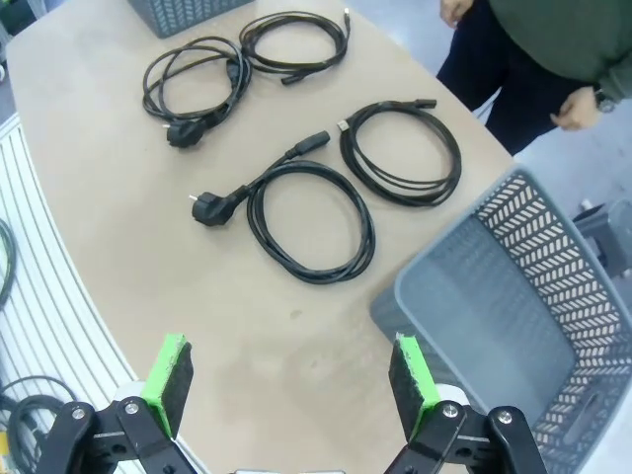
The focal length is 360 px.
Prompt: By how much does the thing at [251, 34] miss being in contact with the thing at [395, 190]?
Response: Roughly 0.082 m.

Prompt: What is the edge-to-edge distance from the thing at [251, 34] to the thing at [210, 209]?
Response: Roughly 0.101 m.

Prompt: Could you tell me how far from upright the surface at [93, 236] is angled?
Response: Roughly 90°.

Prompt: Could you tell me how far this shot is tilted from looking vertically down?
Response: Roughly 19°.

